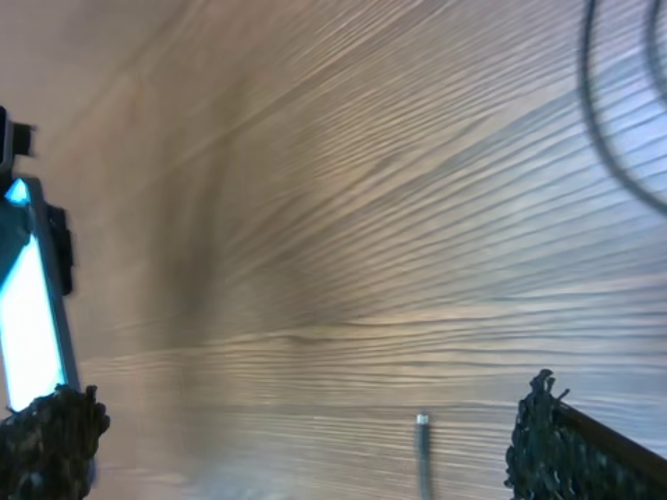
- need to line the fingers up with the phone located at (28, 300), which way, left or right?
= left
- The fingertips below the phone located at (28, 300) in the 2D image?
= yes
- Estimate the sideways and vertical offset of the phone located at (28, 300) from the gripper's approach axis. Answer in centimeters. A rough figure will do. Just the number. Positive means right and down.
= -15, 5
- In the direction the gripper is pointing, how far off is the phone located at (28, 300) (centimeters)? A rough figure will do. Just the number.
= 13
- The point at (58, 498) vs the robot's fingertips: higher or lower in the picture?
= lower
